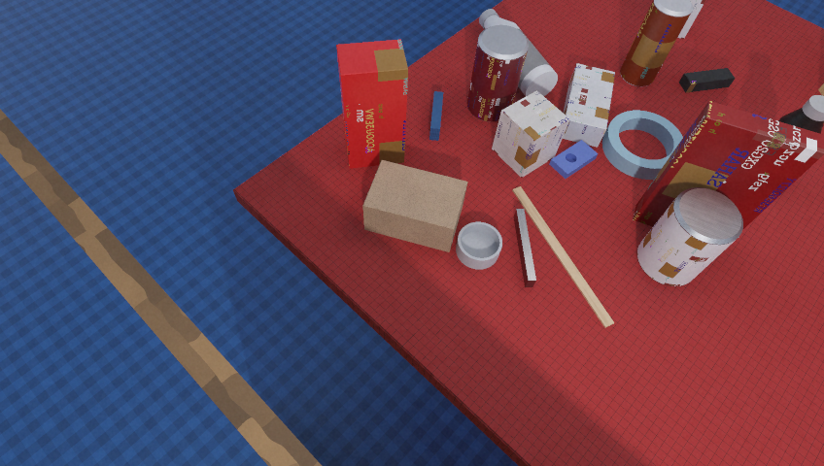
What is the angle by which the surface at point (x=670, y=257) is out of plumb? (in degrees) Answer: 0
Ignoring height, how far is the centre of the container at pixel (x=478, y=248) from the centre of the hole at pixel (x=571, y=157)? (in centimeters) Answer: 19.7
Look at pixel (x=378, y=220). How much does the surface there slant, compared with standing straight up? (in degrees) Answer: 0
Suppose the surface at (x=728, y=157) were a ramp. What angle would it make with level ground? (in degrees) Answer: 90
